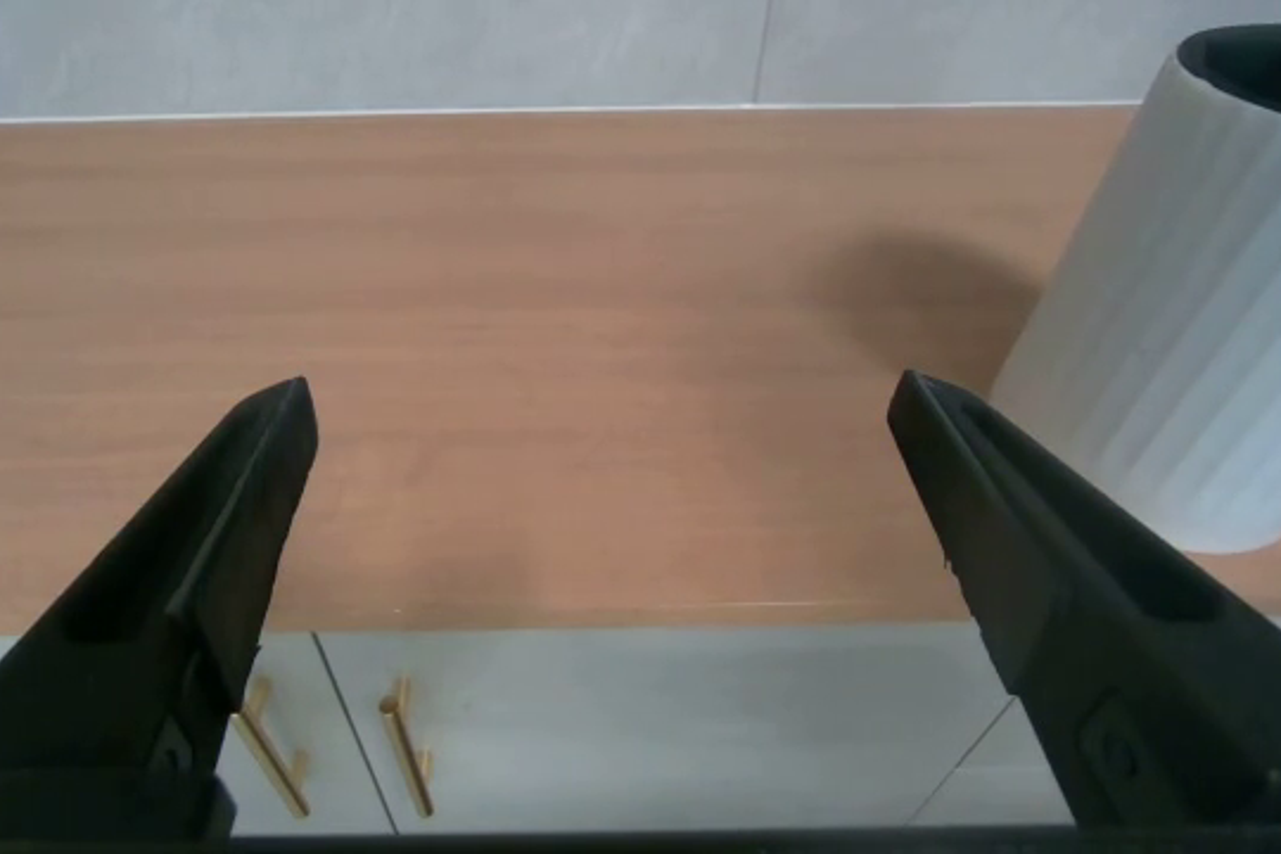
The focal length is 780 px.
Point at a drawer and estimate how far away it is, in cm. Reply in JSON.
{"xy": [629, 727], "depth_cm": 47.2}
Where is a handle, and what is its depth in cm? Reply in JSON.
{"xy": [285, 774], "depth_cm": 47.2}
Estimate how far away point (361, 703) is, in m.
0.43
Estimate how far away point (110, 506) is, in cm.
40.7
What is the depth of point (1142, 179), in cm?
33.5
